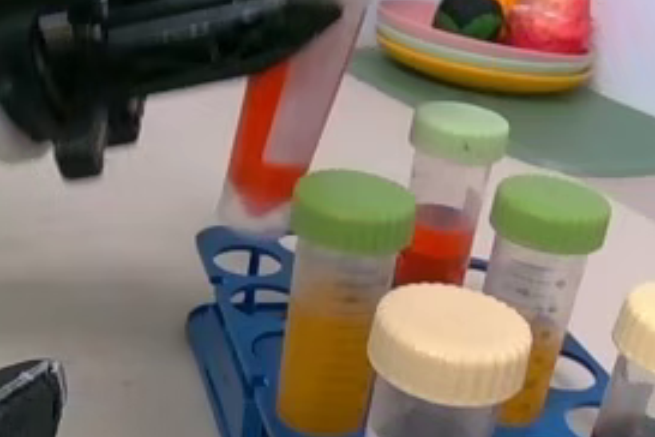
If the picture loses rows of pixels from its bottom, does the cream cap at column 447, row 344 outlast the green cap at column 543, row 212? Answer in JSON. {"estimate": "no"}
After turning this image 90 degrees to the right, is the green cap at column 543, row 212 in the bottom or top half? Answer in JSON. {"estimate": "bottom"}
